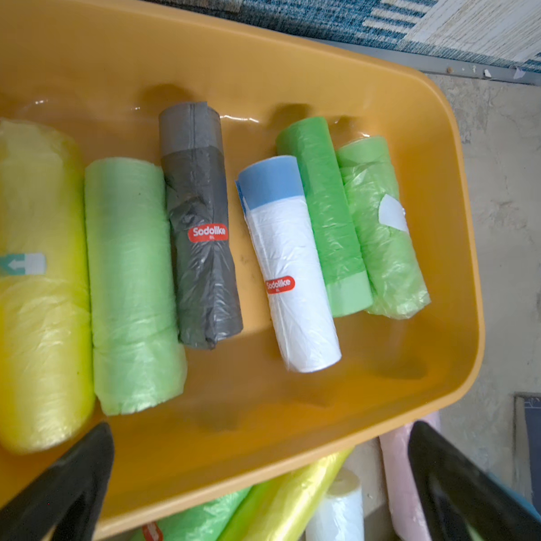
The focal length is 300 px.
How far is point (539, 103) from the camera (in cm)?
44.5
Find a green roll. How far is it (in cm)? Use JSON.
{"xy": [139, 361], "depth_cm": 16.4}
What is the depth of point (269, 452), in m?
0.176
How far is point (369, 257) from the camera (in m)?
0.243
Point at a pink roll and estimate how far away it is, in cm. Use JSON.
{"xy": [404, 502], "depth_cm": 25.4}
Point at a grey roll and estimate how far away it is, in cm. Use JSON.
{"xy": [191, 134], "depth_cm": 18.9}
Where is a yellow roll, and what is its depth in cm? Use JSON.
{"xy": [25, 160], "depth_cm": 15.3}
